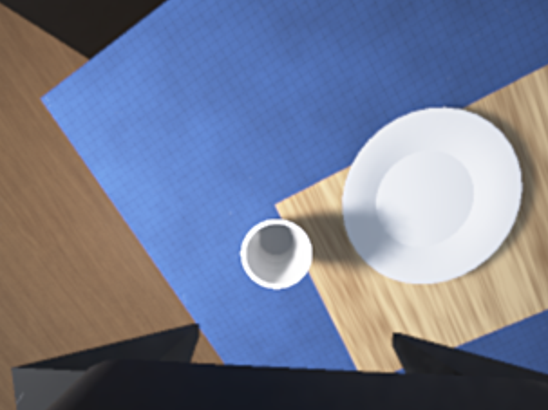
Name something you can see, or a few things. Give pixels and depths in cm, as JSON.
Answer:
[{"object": "cup", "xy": [275, 253], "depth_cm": 41.5}, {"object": "plate", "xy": [431, 195], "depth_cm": 41.0}]

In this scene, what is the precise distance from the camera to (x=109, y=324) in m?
1.259

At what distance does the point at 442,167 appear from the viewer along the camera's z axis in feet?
1.339

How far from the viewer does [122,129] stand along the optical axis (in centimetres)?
40.8

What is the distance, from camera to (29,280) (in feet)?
4.082

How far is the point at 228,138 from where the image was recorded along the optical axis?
0.410 m

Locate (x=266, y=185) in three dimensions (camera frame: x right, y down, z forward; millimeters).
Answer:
(-11, -21, 414)

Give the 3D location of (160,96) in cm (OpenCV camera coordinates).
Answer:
(-13.5, -12.2, 40.6)

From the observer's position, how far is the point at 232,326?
1.401ft

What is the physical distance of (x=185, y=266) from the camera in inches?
16.57

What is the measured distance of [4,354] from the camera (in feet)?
4.157

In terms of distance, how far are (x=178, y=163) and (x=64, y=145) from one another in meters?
1.036
